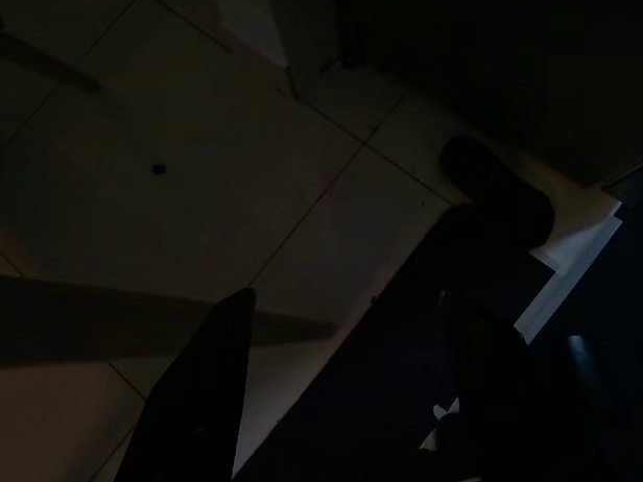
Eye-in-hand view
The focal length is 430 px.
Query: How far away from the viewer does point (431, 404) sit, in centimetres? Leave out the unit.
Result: 53.4
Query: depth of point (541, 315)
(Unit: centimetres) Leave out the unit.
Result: 53.6
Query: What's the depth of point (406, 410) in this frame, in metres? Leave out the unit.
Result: 0.537
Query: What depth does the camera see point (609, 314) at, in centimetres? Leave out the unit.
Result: 52.5
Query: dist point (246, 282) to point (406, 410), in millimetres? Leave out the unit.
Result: 271
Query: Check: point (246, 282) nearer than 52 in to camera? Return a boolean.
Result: True
